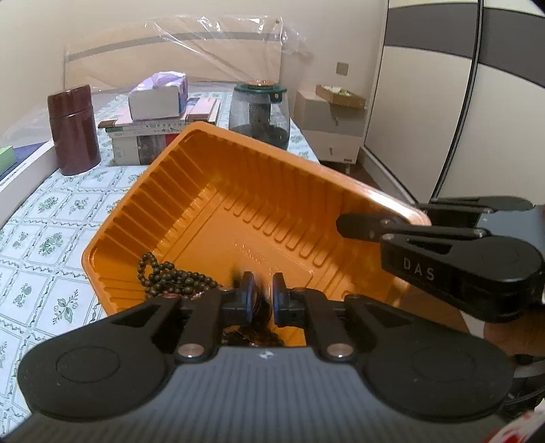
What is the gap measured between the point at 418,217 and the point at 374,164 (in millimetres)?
1619

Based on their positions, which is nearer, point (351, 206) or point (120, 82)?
point (351, 206)

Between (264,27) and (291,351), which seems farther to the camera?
(264,27)

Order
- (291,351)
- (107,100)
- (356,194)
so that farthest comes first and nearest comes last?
(107,100)
(356,194)
(291,351)

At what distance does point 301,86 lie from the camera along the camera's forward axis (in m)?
1.52

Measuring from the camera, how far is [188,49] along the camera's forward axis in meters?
1.26

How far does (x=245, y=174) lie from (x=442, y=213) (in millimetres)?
179

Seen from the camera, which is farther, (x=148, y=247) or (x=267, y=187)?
(x=148, y=247)

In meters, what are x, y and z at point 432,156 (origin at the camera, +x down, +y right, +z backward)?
(-0.292, 0.823, -1.038)

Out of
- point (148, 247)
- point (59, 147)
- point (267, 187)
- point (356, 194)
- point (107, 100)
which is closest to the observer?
point (356, 194)

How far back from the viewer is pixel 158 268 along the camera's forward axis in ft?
0.81

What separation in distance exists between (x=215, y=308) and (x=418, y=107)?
1448 millimetres

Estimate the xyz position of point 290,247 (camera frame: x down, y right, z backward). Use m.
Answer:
(0.028, 0.021, -0.225)

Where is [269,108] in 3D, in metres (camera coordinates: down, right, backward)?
(-0.194, 0.007, -0.433)

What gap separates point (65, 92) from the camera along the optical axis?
0.35m

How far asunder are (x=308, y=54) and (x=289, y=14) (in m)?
0.31

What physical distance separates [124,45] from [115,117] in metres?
1.31

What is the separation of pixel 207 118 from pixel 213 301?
410 millimetres

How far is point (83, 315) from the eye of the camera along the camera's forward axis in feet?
0.67

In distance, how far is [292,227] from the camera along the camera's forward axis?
230mm

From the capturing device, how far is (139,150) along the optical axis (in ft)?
1.51

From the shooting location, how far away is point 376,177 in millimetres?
1564

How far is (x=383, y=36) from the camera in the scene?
128.2cm
